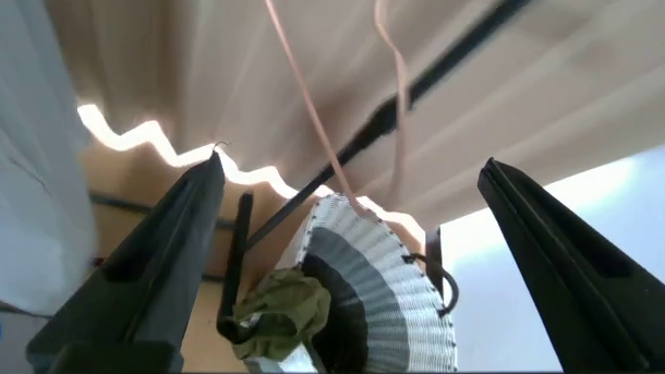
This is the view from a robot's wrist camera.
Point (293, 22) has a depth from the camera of 55.2 centimetres.
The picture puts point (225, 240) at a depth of 96.8 centimetres.
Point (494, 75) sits 65.3 centimetres from the camera.
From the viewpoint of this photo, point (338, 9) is 52.6 centimetres away.
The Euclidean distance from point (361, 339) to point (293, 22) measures 78.2 centimetres.
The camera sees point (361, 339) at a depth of 93.5 centimetres.
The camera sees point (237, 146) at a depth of 90.7 centimetres.
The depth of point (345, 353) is 95.9 centimetres.
